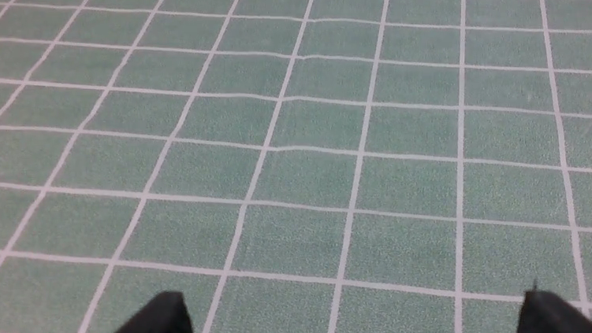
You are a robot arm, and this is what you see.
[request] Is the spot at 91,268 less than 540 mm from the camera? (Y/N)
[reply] Y
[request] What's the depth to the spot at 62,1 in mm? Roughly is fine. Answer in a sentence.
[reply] The camera is separated from the spot at 62,1 by 462 mm.
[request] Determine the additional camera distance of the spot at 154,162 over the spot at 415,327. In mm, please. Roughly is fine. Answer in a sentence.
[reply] The spot at 154,162 is farther from the camera than the spot at 415,327 by 78 mm.
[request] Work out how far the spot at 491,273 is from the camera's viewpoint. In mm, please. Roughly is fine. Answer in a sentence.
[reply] The depth of the spot at 491,273 is 284 mm.
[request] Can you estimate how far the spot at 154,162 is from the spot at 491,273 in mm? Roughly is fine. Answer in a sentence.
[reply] As the crow flies, the spot at 491,273 to the spot at 154,162 is 166 mm.
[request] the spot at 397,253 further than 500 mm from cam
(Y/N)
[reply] N
